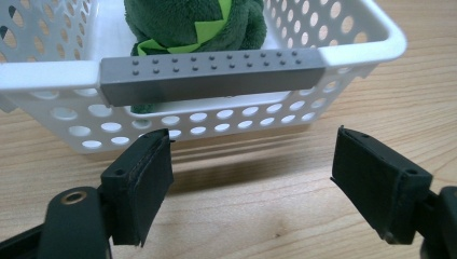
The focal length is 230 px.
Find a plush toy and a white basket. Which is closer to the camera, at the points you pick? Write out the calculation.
Plush toy: pixel (177, 26), depth ~ 12.1 cm
White basket: pixel (71, 30), depth ~ 15.1 cm
Depths: 12.1 < 15.1
Closer to the camera: plush toy
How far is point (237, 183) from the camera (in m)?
0.140
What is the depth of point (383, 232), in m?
0.072
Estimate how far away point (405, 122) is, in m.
0.179
